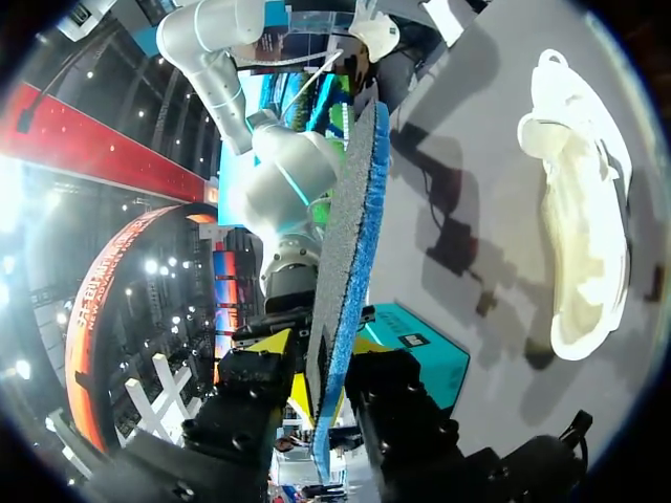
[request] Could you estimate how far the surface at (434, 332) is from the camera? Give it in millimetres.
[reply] 423
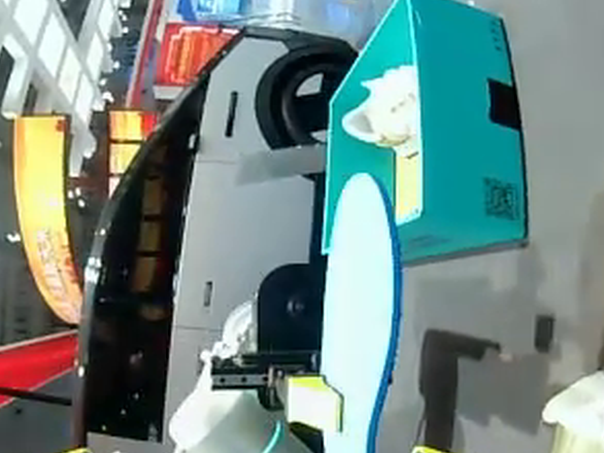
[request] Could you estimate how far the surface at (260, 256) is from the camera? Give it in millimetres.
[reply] 2670
